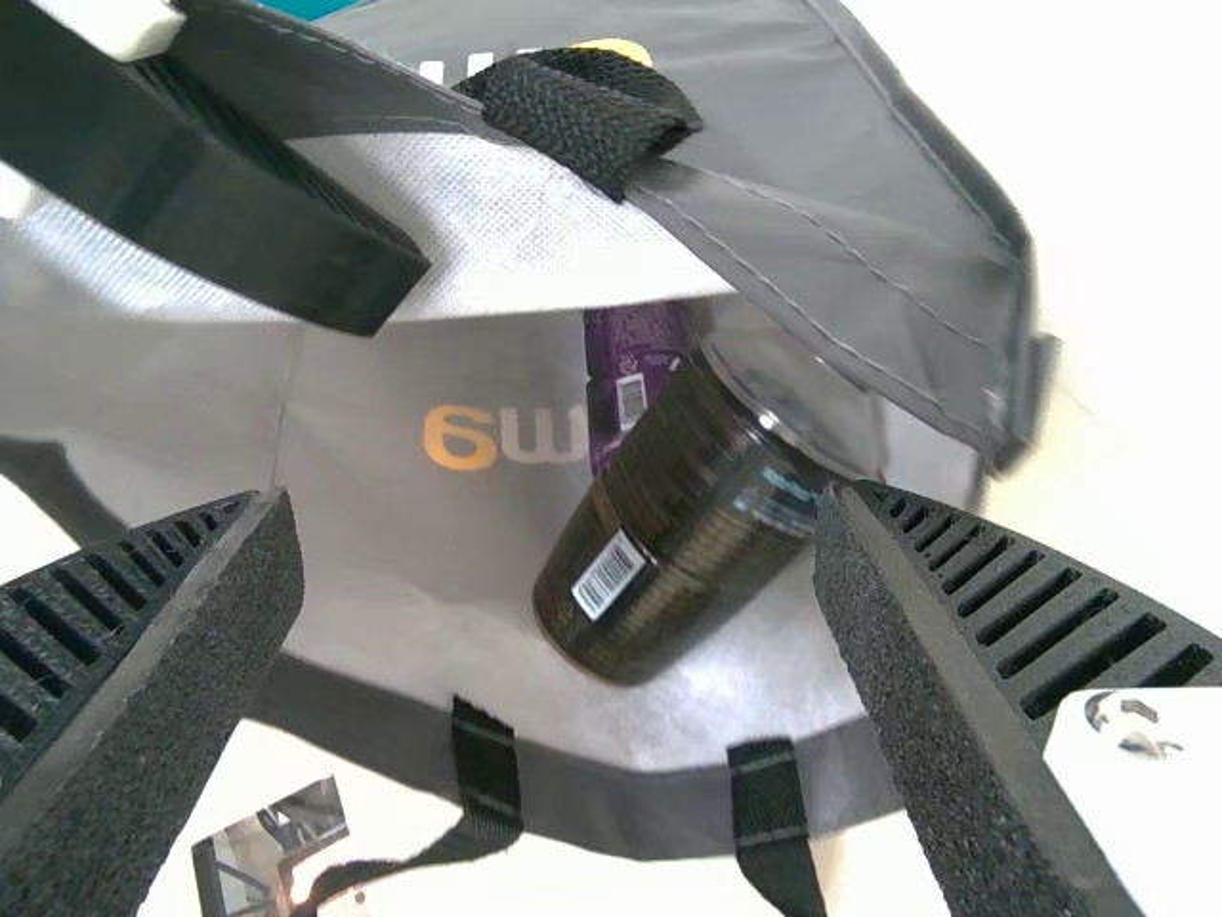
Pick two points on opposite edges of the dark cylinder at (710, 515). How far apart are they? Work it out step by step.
Physical size ≈ 7.1 cm
Edge pixels: (629, 431), (771, 579)
Size in the image = √((771 - 629)² + (579 - 431)²) = 205 px
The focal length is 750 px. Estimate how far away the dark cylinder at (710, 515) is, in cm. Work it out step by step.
Distance from the camera = focal length · physical size / size in the image = 750 · 7.1 / 205 = 26.0 cm
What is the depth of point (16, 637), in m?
0.075
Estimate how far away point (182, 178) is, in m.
0.120
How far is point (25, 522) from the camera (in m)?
0.392
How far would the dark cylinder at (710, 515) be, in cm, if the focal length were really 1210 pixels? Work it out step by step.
Distance from the camera = focal length · physical size / size in the image = 1210 · 7.1 / 205 = 41.9 cm
